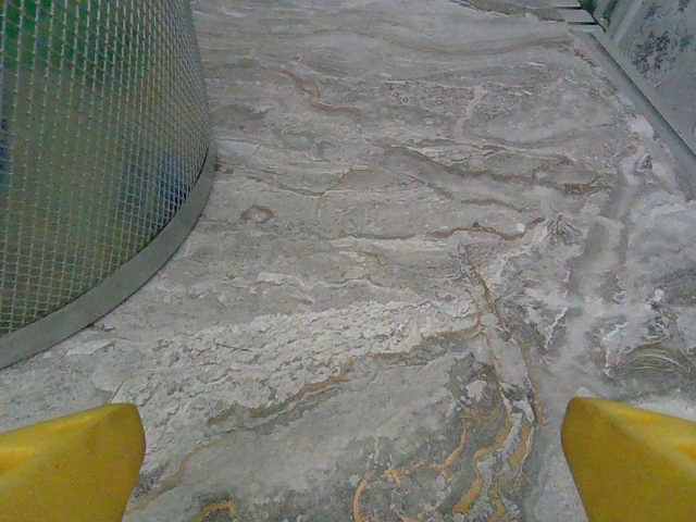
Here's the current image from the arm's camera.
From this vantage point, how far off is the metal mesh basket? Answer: approximately 134 millimetres
